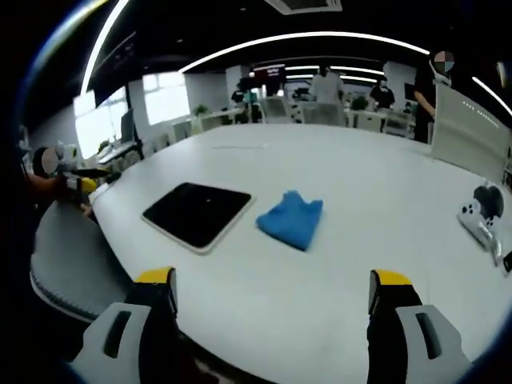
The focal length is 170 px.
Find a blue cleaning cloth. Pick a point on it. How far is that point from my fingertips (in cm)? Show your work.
Where the fingertips would meet: at (279, 264), depth ≈ 12.8 cm
Blue cleaning cloth: at (290, 222), depth ≈ 25.2 cm
Forward = object depth − fingertip depth = 25.2 − 12.8 = 12.4 cm
Right of the fingertips ≈ 2.7 cm
Down from the fingertips ≈ -1.6 cm
Distance = √(forward² + right² + down²) = √(12.4² + 2.7² + (-1.6)²) = 12.8 cm
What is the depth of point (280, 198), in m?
0.335
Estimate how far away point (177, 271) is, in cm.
20.0
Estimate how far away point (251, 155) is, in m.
0.574
